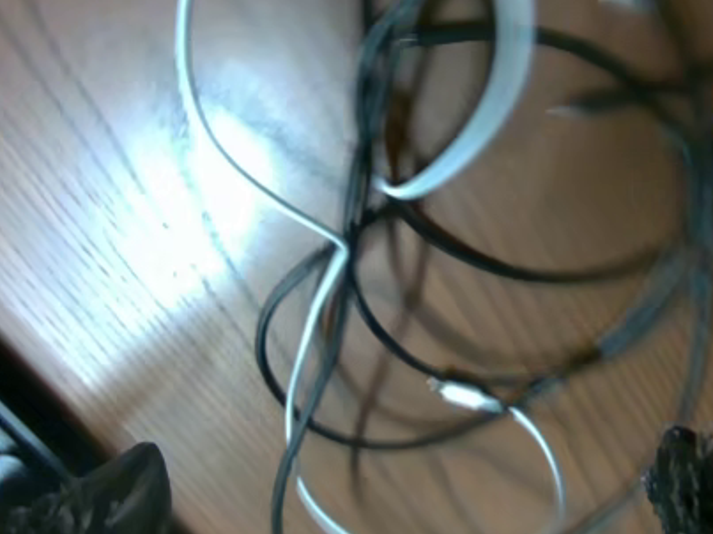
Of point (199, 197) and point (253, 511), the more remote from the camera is point (253, 511).
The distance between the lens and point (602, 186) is 224 millimetres.
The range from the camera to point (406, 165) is 234 millimetres.
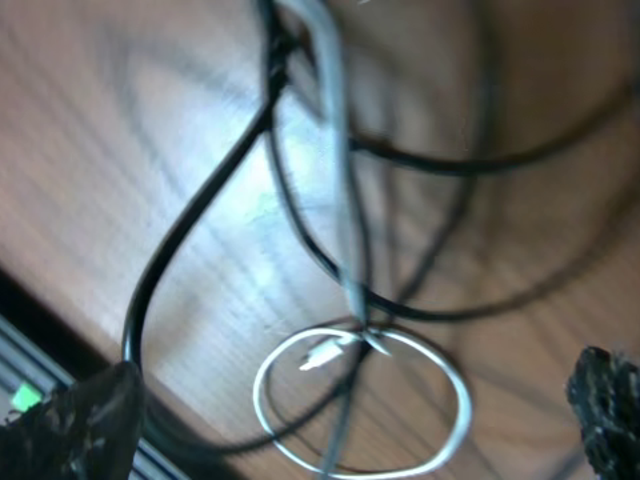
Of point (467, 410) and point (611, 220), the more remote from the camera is point (467, 410).
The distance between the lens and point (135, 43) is 191 millimetres.
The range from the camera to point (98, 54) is 197 millimetres.
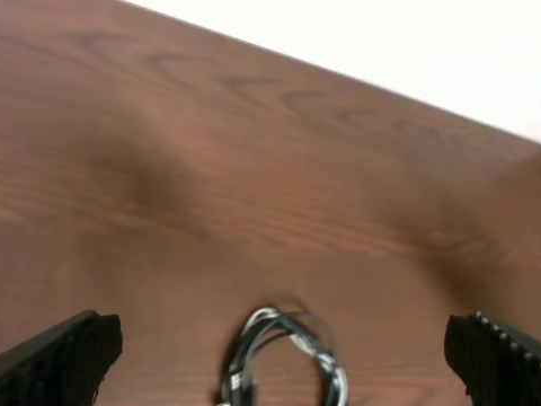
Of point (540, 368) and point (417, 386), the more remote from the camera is point (417, 386).
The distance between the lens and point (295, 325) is 414 millimetres.
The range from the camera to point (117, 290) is 362 millimetres.
